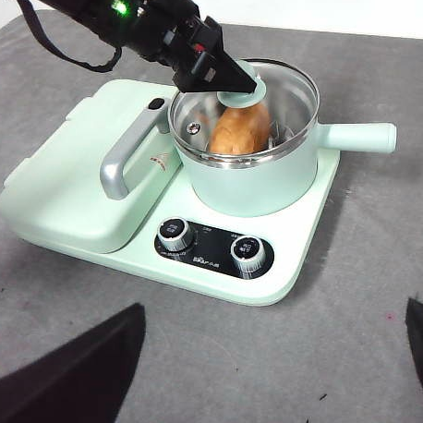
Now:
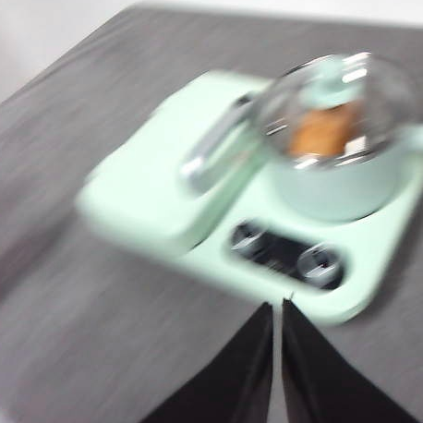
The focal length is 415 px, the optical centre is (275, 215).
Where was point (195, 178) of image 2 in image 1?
[114, 182]
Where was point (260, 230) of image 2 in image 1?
[187, 226]
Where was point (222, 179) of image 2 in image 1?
[144, 182]
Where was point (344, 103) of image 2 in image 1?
[255, 105]
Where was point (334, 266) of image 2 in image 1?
[261, 254]
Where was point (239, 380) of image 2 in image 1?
on the gripper
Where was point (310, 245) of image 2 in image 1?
[236, 237]
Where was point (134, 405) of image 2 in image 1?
hidden
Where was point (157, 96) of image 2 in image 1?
[67, 102]
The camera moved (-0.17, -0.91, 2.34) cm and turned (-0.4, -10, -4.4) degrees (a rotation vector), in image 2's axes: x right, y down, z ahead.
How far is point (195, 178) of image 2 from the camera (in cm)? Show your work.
Match in image 1: (114, 182)
Lens distortion: small
With the camera's turn undone = (114, 182) rotated by (0.4, 10, 4.4) degrees = (196, 172)
Shift in y = 172 - 178 = -6 px, too small to triangulate
Depth by eye ~ 43.0 cm
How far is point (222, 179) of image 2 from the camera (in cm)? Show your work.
Match in image 1: (144, 182)
Lens distortion: small
With the camera's turn undone = (144, 182) rotated by (0.4, 10, 4.4) degrees = (223, 174)
Shift in y = 174 - 179 = -5 px, too small to triangulate
Depth by eye ~ 45.8 cm
